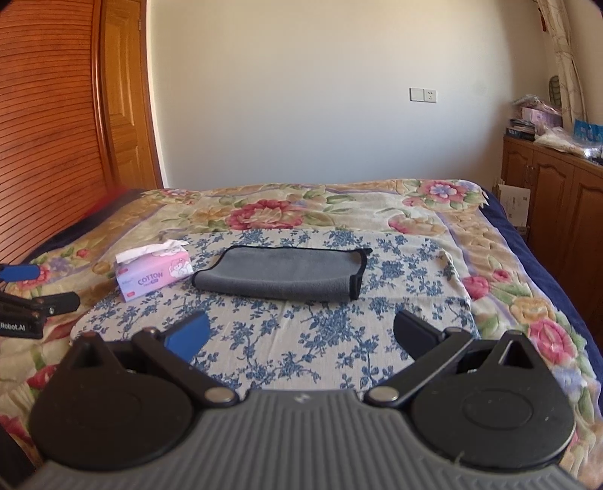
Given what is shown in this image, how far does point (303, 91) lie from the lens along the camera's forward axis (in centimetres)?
158.1

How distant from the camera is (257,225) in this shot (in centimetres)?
80.7

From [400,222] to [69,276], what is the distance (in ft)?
3.090

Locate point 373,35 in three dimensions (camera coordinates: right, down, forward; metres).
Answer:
(0.438, -1.304, 1.324)

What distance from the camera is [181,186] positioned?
2.071 meters

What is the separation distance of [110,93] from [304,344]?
1991mm

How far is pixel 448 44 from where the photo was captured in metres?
1.230

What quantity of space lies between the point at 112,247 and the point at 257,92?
4.622ft

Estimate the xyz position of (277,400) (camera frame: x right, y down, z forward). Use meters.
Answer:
(-0.006, 0.034, 0.054)

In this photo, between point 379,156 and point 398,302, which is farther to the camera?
point 379,156

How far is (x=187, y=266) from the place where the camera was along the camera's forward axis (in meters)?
0.524

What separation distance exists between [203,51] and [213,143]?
719 mm

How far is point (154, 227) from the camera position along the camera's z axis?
0.846m

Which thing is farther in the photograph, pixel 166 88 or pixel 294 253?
pixel 166 88

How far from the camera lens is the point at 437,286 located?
1.476 feet

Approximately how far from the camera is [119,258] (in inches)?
17.02

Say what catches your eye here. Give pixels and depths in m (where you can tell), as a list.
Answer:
- floral quilt (301, 203): 0.963 m
- wooden wardrobe (45, 132)

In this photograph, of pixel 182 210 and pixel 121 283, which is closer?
pixel 121 283
